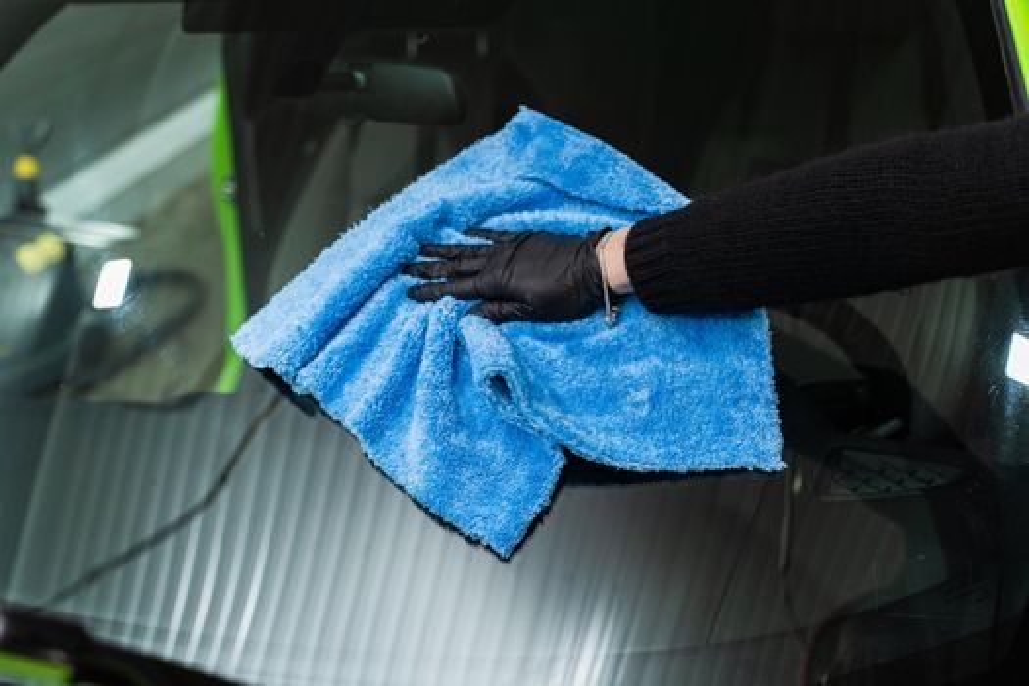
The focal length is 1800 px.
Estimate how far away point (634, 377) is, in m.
1.530
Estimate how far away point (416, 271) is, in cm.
158.9
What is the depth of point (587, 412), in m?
1.519
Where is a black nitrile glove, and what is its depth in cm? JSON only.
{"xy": [516, 275], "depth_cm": 155.9}
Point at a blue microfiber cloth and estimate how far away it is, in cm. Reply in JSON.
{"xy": [516, 371], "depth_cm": 148.2}
